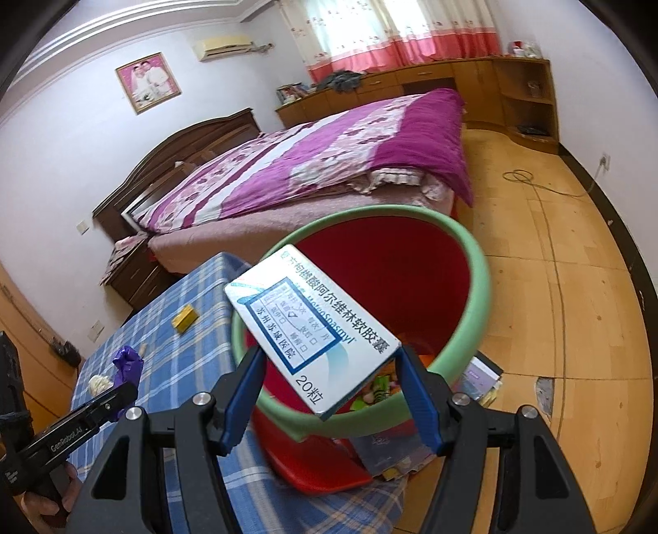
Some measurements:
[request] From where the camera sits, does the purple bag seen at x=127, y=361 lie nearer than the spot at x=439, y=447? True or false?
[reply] False
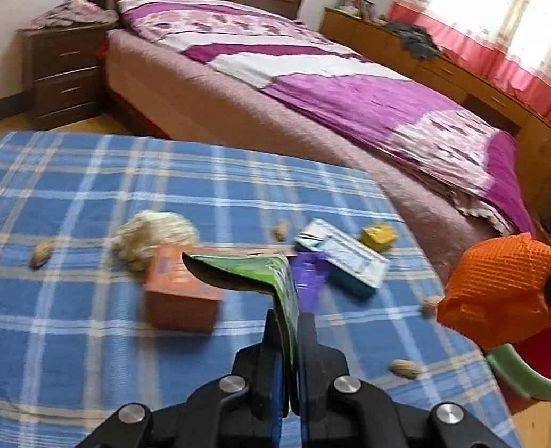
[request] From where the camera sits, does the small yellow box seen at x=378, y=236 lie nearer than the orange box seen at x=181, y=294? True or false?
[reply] False
